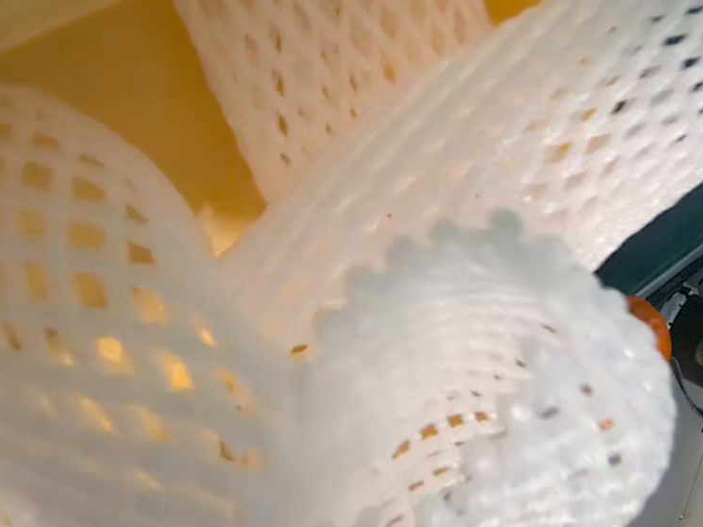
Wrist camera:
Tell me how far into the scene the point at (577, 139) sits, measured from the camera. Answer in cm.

approx. 12.1 cm

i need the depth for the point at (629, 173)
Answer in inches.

approx. 5.0 in

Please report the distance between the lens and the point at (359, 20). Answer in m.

approx. 0.153 m

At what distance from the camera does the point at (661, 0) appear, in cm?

approx. 12.4 cm

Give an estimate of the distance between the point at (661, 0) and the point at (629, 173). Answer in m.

approx. 0.034 m

